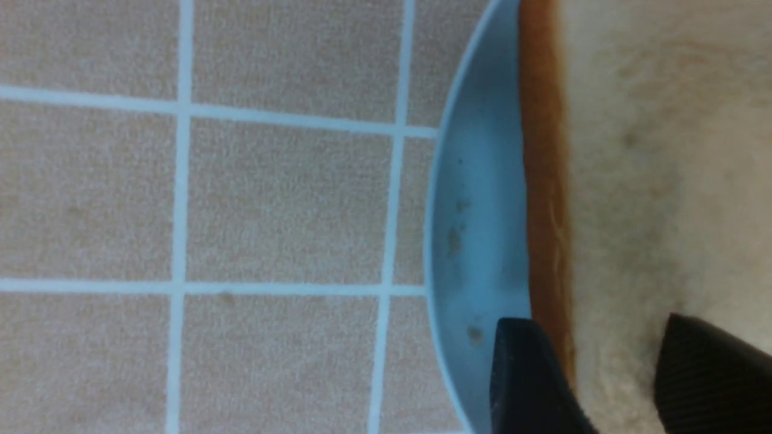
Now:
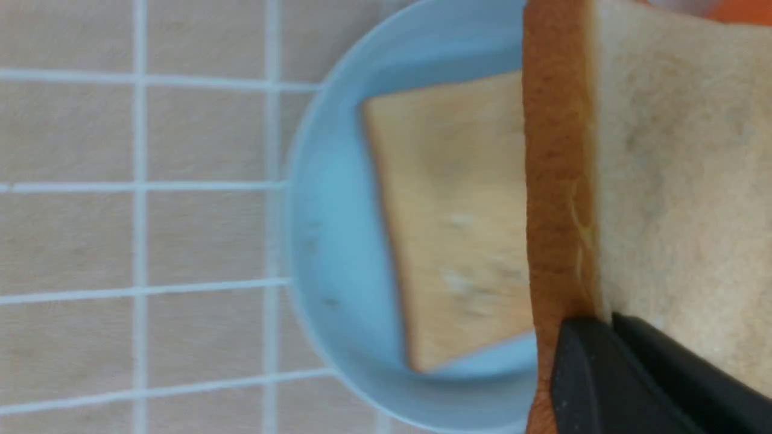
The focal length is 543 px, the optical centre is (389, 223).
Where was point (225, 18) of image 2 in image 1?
out of view
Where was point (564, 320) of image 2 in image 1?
on the gripper
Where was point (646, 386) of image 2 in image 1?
on the gripper
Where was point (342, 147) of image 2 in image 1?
hidden
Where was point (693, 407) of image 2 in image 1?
on the gripper
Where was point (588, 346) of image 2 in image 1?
on the gripper
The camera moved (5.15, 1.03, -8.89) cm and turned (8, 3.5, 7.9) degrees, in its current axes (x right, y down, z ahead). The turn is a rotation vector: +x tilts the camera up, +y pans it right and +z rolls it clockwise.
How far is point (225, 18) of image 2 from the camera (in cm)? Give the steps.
Same point in image 1: out of view, so can't triangulate
Depth by eye ≈ 22.2 cm
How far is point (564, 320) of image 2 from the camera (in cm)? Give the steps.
Same point in image 1: it moves with the camera, so can't triangulate
Depth by eye ≈ 11.2 cm
